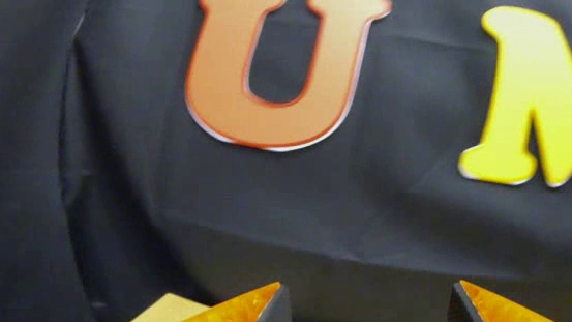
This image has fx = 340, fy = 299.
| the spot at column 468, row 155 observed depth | 391 millimetres |
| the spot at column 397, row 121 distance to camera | 421 millimetres |
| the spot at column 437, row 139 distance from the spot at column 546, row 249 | 258 millimetres |
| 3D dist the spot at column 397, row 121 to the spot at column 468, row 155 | 110 millimetres |
